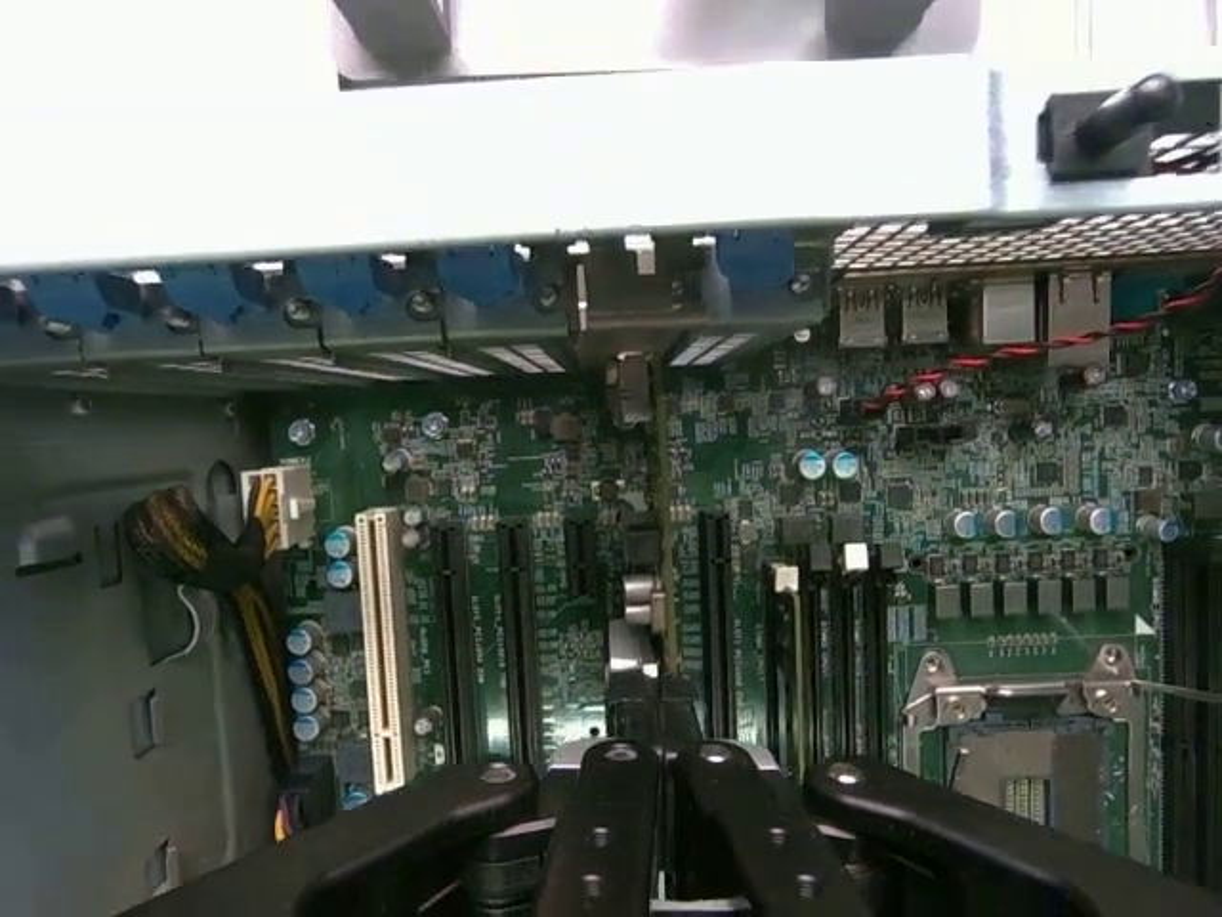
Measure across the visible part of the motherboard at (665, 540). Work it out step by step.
Real span ≈ 26.5 cm
Edges: (318, 516), (1165, 576)
Apparent span = sqrt((1165 - 318)^2 + (576 - 516)^2) = 849 px
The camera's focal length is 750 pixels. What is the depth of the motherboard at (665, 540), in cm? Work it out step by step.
Distance from the camera = focal length * real span / apparent span = 750 * 26.5 / 849 = 23.4 cm
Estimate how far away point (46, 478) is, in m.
0.151
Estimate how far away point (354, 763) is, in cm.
23.5
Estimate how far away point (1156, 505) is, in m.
0.230
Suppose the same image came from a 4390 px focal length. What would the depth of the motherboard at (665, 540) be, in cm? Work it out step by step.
Distance from the camera = focal length * real span / apparent span = 4390 * 26.5 / 849 = 137.0 cm
